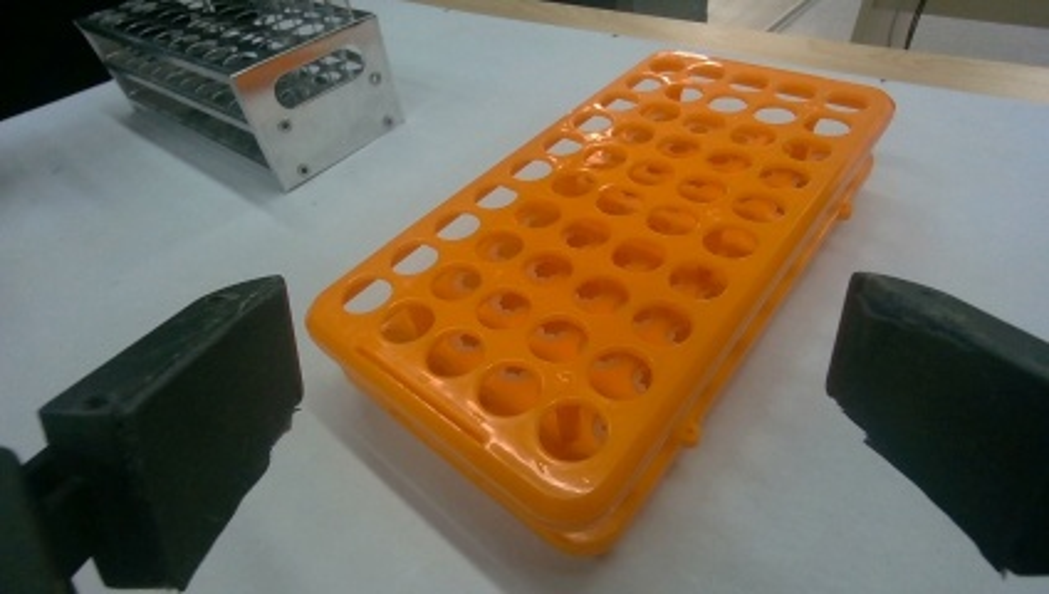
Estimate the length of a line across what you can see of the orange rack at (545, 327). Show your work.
True size ≈ 12.7 cm
Edges: (514, 152), (749, 346)
Size in pixels = √((749 - 514)² + (346 - 152)²) = 305 px
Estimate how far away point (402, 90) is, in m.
0.421
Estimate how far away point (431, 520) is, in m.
0.178
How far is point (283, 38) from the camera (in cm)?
31.9
